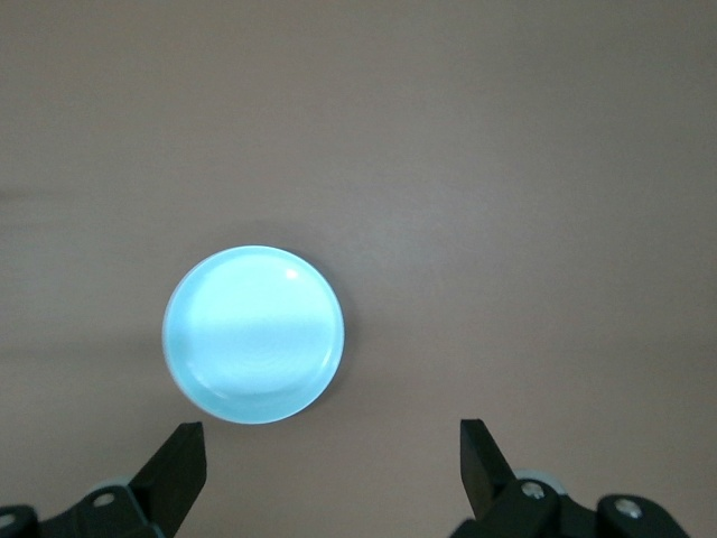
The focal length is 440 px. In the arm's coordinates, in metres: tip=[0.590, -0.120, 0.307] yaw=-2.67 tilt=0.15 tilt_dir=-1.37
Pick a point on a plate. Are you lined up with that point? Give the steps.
Plate: pixel (252, 330)
Spot straight below the gripper: (337, 334)
Offset right in the picture ≈ -0.091 m
Offset up in the picture ≈ 0.006 m
Picture right, in the arm's axes = (cos(yaw), sin(yaw)) = (cos(-2.67), sin(-2.67)) = (-0.891, -0.454)
Picture up, in the arm's axes = (-sin(yaw), cos(yaw)) = (0.454, -0.891)
Move = offset right × picture right + offset up × picture up = -0.091 × (-0.891, -0.454) + 0.006 × (0.454, -0.891) = (0.084, 0.036) m
Target = tip + move = (0.590, -0.120) + (0.084, 0.036) = (0.674, -0.084) m
Length of the move = √(0.084² + 0.036²) = 0.091 m
Lined up (within 0.02 m)? 0.091 ≥ 0.02, so no
